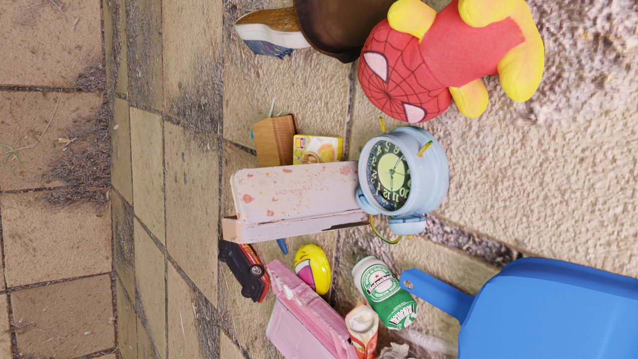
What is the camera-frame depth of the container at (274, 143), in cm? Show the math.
Edges: (273, 116), (273, 166)
True size across the view ≈ 9.0 cm
Size in pixels = 166 - 116 = 50 px
Focal length ≈ 460 px
Distance from the camera = focal length * true size / size in pixels = 460 * 9.0 / 50 = 82.8 cm
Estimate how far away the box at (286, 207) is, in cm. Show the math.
Edges: (222, 226), (367, 215)
True size across the view ≈ 20.6 cm
Size in pixels = sqrt((367 - 222)^2 + (226 - 215)^2) = 145 px
Distance from the camera = focal length * true size / size in pixels = 460 * 20.6 / 145 = 65.4 cm
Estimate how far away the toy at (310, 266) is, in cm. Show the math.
Edges: (316, 245), (316, 292)
True size across the view ≈ 8.3 cm
Size in pixels = 292 - 245 = 47 px
Distance from the camera = focal length * true size / size in pixels = 460 * 8.3 / 47 = 81.2 cm
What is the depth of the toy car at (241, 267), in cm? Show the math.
Edges: (220, 239), (261, 302)
True size across the view ≈ 16.8 cm
Size in pixels = sqrt((261 - 220)^2 + (302 - 239)^2) = 75 px
Distance from the camera = focal length * true size / size in pixels = 460 * 16.8 / 75 = 103.0 cm
